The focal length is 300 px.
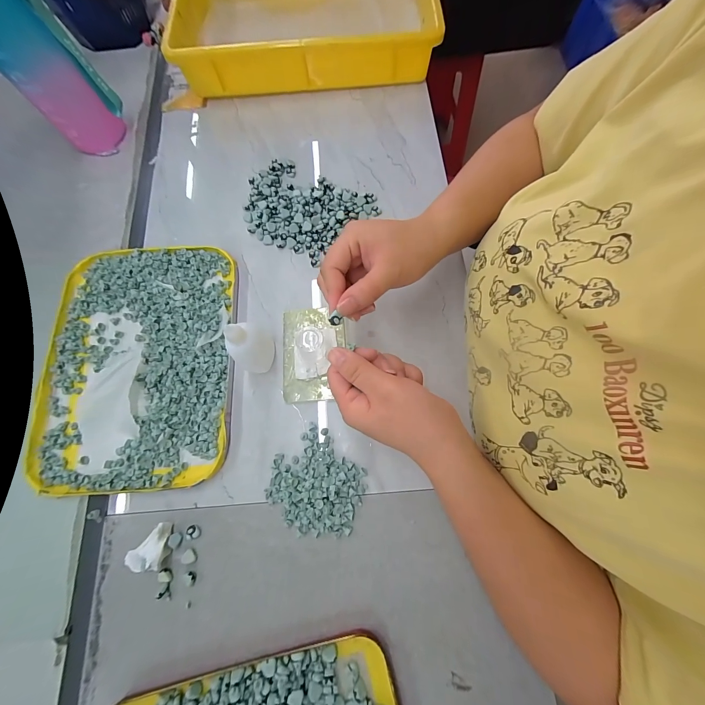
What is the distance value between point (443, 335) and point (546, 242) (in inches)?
5.59

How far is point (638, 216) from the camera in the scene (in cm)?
17.5

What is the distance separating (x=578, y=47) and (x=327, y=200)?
6.983ft

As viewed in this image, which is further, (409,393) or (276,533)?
(276,533)

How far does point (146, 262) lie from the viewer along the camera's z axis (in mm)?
368

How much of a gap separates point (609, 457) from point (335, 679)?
0.274 m

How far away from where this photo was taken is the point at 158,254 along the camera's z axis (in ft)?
1.217

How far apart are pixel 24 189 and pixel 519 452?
72.7cm

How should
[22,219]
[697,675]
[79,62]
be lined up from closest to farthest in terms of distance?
[697,675] → [79,62] → [22,219]

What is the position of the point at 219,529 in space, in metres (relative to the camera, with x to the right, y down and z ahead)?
(-0.128, 0.170, 0.291)

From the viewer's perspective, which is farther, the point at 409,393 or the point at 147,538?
the point at 147,538

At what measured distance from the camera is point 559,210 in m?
0.210

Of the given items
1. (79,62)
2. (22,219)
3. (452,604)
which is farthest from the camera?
(22,219)

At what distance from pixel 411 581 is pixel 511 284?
0.898 feet

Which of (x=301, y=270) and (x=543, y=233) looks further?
(x=301, y=270)

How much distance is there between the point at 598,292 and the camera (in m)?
0.182

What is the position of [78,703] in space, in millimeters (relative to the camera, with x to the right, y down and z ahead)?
(-235, 301, 260)

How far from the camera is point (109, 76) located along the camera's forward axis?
47.5 centimetres

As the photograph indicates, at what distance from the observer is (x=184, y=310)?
343mm

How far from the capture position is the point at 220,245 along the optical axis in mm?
383

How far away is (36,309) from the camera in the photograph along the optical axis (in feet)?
1.313

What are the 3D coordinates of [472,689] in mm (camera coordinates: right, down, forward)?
(101, 283, 254)

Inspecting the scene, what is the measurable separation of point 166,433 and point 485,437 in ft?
1.003
